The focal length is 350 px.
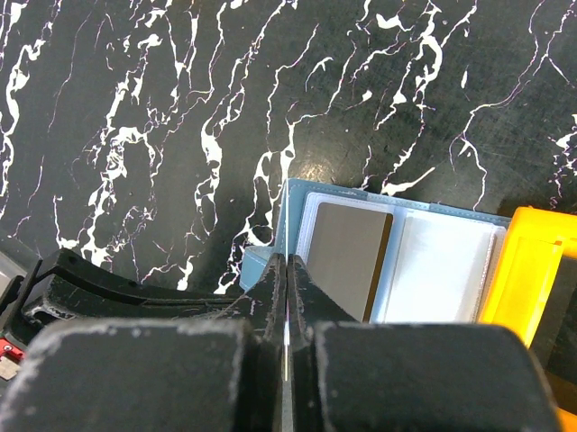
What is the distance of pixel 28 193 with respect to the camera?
339mm

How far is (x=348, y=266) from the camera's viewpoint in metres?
0.215

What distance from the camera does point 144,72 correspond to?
28.8cm

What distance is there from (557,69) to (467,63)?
4.8cm

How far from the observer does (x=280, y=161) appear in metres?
0.257

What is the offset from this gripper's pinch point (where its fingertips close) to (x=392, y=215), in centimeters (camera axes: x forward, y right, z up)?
(7.8, 6.6, 2.2)

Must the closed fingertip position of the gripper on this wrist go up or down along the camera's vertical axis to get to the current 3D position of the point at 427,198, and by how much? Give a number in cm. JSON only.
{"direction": "up", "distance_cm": 3.3}

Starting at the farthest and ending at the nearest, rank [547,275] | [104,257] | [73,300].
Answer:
[104,257]
[547,275]
[73,300]

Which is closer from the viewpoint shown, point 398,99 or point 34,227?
point 398,99

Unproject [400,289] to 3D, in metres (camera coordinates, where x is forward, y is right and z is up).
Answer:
(0.233, 0.072, -0.046)

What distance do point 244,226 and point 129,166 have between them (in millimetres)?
118

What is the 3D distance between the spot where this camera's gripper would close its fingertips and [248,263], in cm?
5.1

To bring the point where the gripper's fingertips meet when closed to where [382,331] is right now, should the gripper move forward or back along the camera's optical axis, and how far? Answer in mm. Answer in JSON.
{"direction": "back", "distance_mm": 115}

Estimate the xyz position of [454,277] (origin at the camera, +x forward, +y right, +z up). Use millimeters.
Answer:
(223, 103, -37)

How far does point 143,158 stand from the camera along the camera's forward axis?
294mm

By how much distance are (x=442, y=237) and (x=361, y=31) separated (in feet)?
0.479

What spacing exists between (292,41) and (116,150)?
17.4cm

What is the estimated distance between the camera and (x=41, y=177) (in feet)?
1.089

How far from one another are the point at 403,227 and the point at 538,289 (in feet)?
0.266

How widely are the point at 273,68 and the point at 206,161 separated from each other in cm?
8.6

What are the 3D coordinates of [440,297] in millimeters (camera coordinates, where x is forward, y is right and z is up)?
(227, 96, -50)

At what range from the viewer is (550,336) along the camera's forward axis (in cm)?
20.3

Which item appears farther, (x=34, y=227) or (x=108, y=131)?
(x=34, y=227)

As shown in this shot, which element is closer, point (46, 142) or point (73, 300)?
point (73, 300)

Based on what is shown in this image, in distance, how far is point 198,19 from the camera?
0.885 ft

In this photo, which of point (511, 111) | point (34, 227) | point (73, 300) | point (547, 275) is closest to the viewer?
point (73, 300)

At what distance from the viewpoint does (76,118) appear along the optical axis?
1.030 feet
